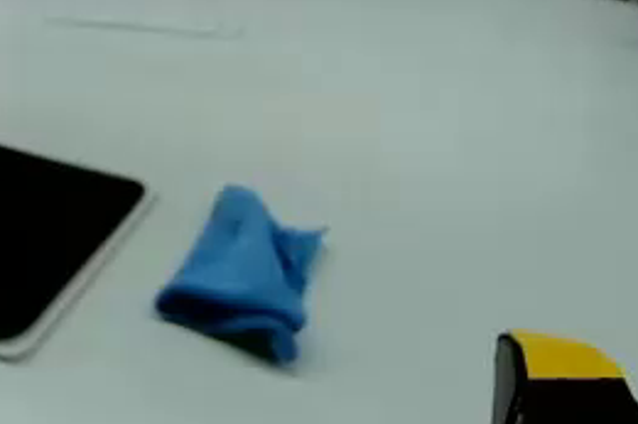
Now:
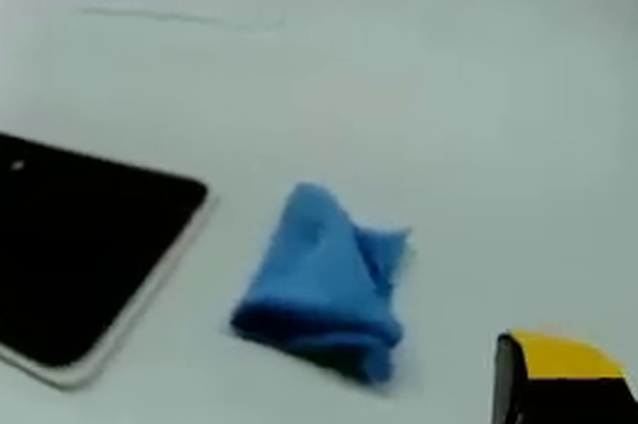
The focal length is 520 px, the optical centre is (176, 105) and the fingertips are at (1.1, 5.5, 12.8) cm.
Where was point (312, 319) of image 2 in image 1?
[229, 305]
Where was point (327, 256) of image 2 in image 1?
[247, 250]
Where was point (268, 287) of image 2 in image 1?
[191, 276]
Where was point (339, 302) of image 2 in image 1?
[255, 291]
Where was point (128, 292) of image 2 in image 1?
[68, 278]
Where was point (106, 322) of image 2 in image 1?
[46, 303]
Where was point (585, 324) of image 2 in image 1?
[543, 319]
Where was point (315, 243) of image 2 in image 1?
[236, 239]
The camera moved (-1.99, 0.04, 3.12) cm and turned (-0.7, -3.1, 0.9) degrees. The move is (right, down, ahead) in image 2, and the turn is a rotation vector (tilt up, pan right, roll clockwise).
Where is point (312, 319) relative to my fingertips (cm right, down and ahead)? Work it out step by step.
In image 1: (229, 305)
Lens distortion: too large to triangulate
Depth ≈ 20.3 cm
Right of the camera ≈ 5.8 cm
Down from the camera ≈ 9.2 cm
From the fingertips = (right, down, depth) − fingertips = (5.8, 9.2, 20.3) − (1.1, 5.5, 12.8) = (4.7, 3.7, 7.5) cm
If I closed now, would that point be between the fingertips? no
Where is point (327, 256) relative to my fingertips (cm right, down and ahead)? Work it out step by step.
In image 1: (247, 250)
Lens distortion: too large to triangulate
Depth ≈ 23.1 cm
Right of the camera ≈ 7.1 cm
Down from the camera ≈ 7.1 cm
From the fingertips = (right, down, depth) − fingertips = (7.1, 7.1, 23.1) − (1.1, 5.5, 12.8) = (6.0, 1.6, 10.3) cm
If I closed now, would that point be between the fingertips? no
